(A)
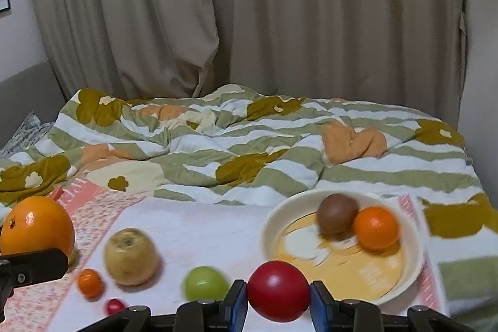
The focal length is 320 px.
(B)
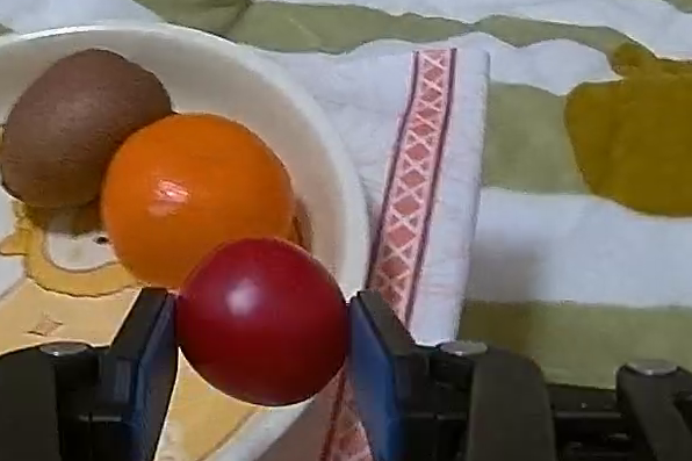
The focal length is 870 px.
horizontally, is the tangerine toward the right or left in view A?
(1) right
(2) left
(1)
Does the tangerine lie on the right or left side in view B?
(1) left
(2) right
(1)
